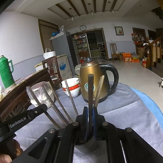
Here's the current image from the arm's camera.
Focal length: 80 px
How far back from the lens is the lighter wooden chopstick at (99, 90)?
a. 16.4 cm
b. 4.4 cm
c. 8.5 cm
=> a
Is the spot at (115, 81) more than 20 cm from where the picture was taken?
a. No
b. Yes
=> b
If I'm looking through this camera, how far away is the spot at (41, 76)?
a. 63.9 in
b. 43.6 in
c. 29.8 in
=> c
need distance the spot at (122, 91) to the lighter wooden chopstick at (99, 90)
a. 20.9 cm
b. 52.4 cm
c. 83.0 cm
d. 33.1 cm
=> d
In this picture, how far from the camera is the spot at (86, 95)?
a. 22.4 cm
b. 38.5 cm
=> b
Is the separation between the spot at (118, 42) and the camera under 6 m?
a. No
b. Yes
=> b
